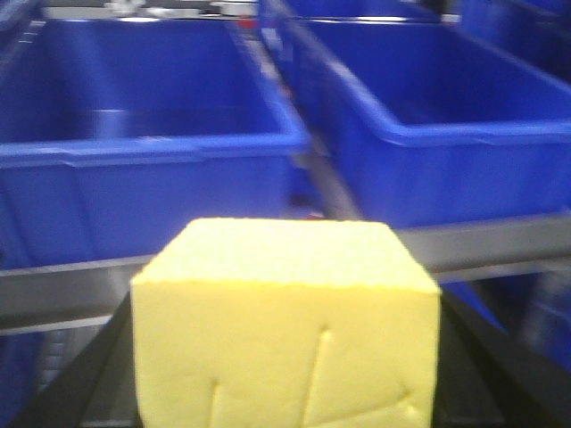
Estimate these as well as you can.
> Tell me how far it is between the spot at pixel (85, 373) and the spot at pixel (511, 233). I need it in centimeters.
67.2 centimeters
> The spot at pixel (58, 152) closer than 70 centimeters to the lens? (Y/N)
Y
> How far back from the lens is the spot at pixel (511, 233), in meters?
0.644 meters
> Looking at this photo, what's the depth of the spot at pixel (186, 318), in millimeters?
79 millimeters
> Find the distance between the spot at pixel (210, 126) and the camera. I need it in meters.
0.863 meters
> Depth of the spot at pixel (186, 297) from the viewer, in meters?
0.078 meters
